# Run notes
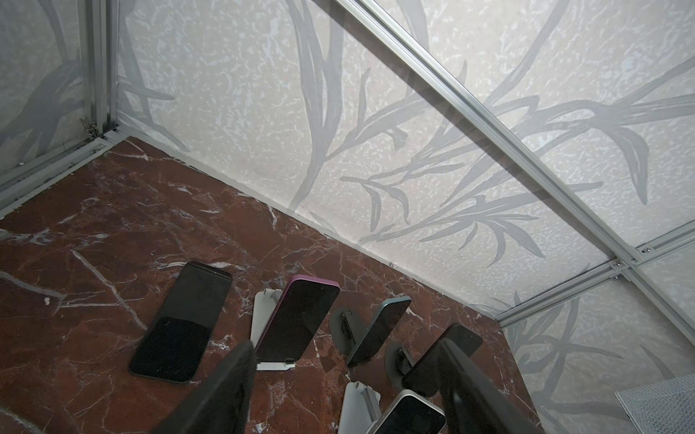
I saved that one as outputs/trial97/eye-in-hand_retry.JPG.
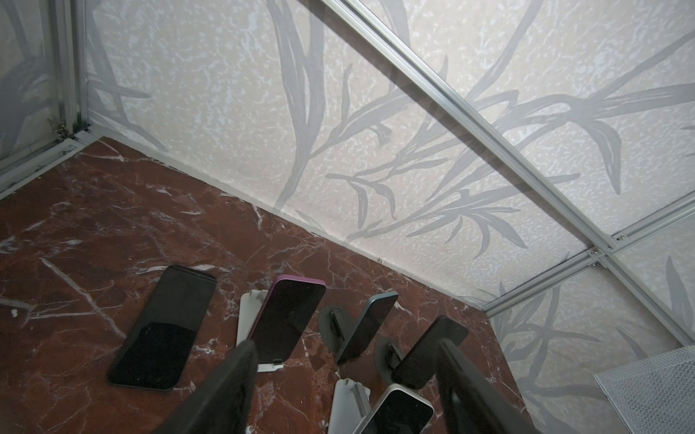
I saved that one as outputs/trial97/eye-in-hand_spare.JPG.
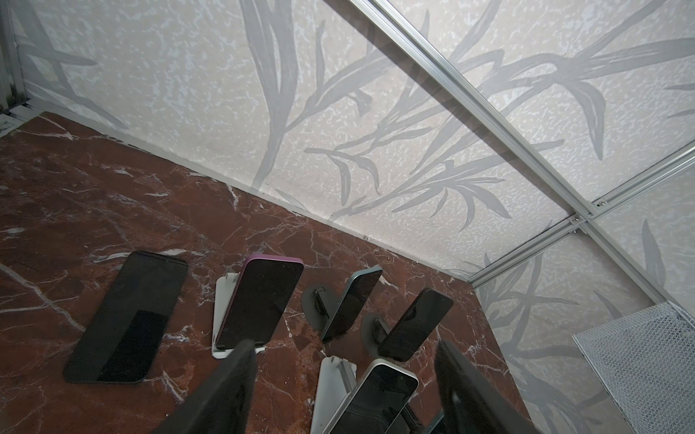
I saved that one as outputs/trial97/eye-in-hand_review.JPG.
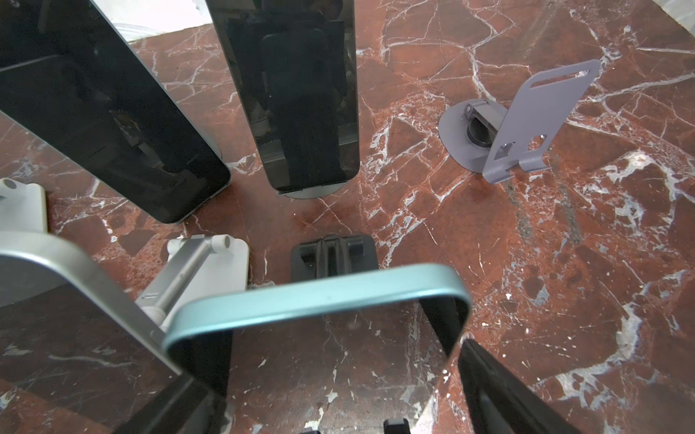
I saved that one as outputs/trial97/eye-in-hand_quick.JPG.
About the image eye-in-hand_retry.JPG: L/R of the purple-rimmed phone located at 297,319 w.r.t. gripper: left
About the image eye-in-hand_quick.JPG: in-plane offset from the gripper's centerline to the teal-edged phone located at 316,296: left 1 centimetre; up 5 centimetres
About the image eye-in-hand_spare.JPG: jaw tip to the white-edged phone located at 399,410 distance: 27 centimetres
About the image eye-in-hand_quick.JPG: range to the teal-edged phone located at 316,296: 5 centimetres
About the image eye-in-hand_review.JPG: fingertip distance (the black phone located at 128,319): 33 centimetres
